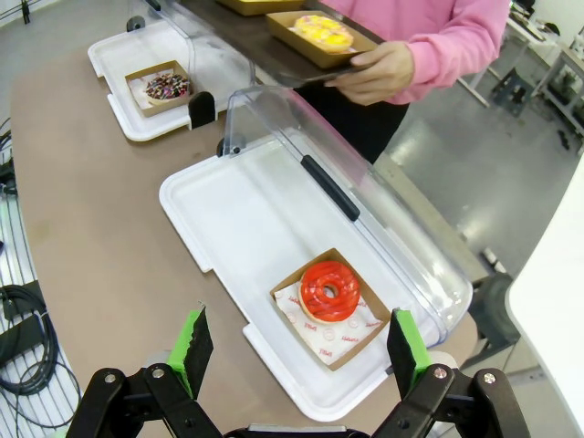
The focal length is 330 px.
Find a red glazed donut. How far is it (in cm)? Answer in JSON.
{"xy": [333, 276], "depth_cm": 47.9}
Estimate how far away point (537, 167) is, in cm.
245.3
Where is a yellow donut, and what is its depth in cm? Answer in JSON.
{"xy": [329, 41], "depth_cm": 41.6}
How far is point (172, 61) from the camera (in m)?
0.67
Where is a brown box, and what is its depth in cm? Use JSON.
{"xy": [378, 309], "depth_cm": 48.4}
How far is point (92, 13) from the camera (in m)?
2.35
